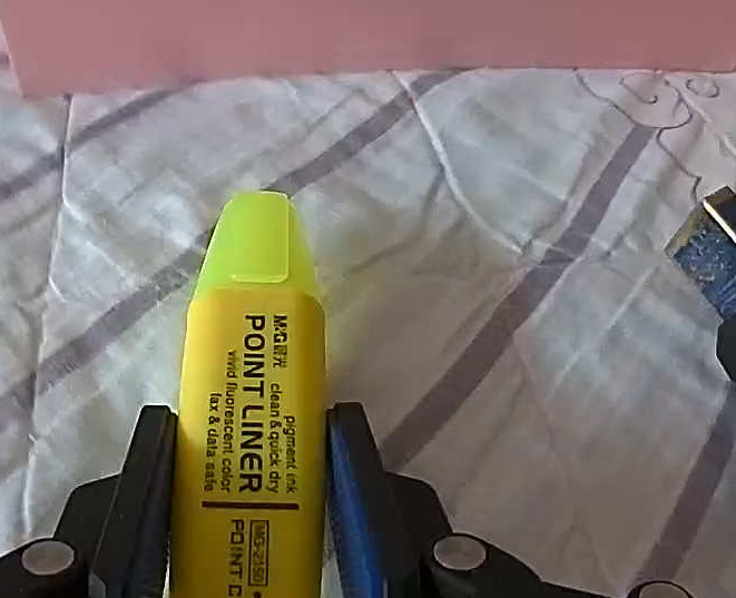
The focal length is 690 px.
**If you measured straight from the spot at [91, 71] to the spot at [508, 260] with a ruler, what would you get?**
0.140 m

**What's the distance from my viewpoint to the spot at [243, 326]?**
0.120 m

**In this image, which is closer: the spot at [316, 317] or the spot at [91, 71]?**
the spot at [316, 317]

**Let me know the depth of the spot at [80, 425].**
0.129 m

